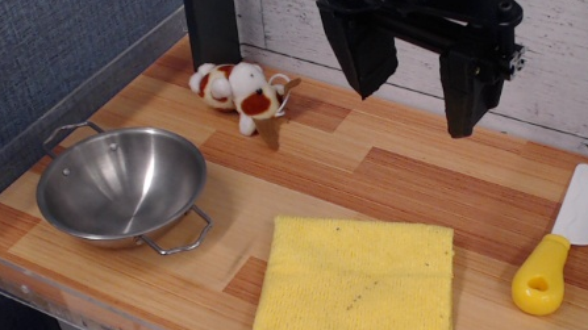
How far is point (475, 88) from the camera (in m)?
0.311
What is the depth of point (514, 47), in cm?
30.3
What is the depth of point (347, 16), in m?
0.336
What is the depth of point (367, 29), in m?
0.350
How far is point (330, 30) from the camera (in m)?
0.346
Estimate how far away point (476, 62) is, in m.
0.303
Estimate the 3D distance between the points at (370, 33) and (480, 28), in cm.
6.8
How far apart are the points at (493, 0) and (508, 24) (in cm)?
1.4
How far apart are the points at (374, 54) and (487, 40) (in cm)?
7.4
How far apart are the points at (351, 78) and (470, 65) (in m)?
0.078
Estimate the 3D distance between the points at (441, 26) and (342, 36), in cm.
4.7
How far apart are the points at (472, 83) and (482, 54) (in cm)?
1.2
